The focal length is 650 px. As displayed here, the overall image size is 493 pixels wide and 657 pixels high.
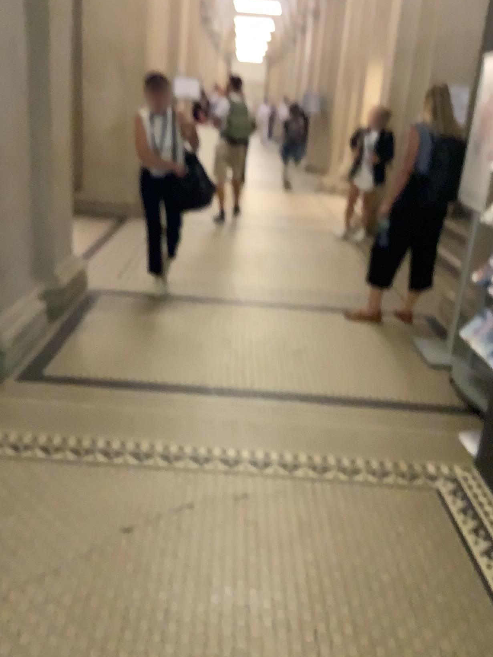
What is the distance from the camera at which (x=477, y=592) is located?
2.14 metres

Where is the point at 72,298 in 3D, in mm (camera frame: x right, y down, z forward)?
(-1195, -204, 4436)

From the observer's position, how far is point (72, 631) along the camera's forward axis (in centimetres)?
182

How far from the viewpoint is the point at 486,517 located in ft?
8.25

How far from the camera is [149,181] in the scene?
4855 mm

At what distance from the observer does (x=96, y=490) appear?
2487 millimetres

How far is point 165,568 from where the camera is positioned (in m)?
2.10

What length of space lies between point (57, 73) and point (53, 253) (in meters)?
1.14

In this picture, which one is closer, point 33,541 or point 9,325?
point 33,541

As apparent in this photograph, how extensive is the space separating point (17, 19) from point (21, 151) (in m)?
0.62

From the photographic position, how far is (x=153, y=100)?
4.68m

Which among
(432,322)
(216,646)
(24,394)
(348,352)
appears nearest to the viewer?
(216,646)

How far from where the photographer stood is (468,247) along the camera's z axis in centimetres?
458

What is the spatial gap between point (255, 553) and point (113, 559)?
0.47 meters

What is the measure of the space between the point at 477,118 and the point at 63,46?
260cm

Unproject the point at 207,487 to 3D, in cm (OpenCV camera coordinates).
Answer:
(-16, 63, 258)

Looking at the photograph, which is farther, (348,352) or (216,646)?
(348,352)

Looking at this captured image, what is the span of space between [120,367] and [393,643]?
219cm

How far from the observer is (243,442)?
294cm

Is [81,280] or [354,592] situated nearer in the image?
[354,592]

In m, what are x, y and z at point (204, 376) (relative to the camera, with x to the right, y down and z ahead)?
(-0.23, 0.27, 3.59)

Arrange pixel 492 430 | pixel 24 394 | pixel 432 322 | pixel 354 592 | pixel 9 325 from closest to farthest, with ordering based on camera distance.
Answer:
pixel 354 592 → pixel 492 430 → pixel 24 394 → pixel 9 325 → pixel 432 322

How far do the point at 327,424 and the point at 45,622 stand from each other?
1693 millimetres
